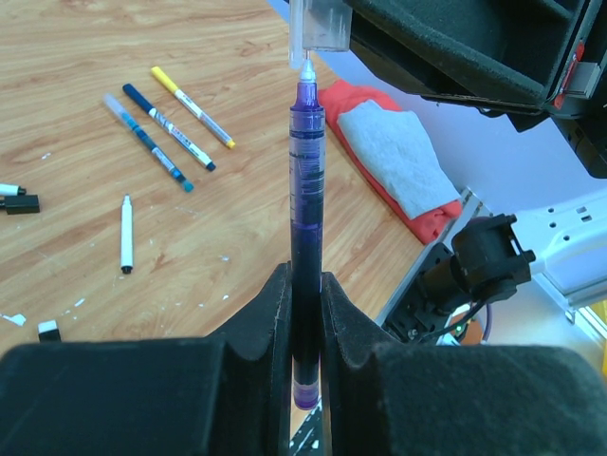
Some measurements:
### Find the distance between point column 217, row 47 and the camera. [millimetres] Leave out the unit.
567

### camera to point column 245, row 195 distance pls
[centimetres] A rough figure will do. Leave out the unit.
45

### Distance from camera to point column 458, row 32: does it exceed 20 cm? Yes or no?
No.

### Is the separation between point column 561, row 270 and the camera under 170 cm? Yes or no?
Yes.

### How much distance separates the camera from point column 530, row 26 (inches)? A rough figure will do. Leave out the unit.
4

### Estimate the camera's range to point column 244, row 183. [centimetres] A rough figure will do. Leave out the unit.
46

